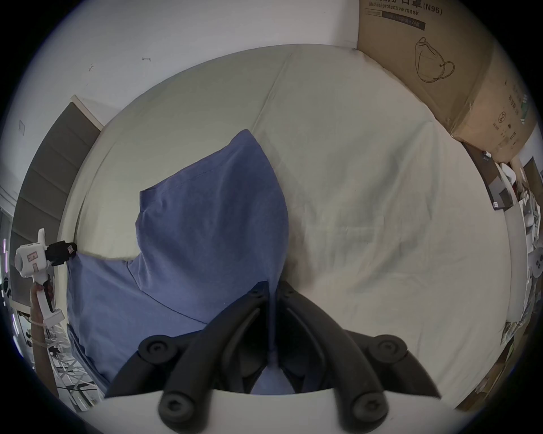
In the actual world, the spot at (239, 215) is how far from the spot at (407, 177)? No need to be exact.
Just about 19 cm.

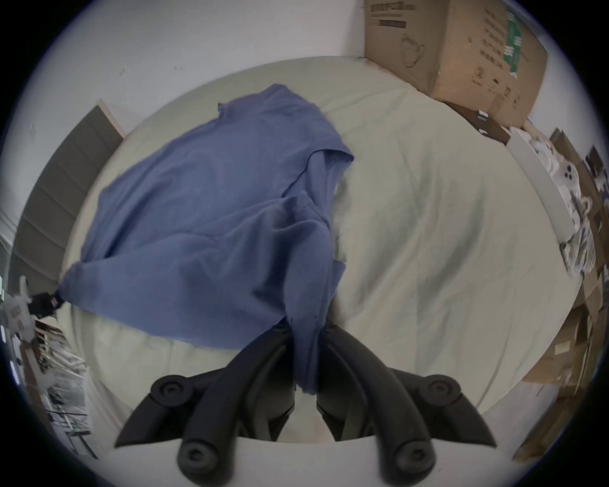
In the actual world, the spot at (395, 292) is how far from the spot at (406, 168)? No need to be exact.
Just about 15 cm.

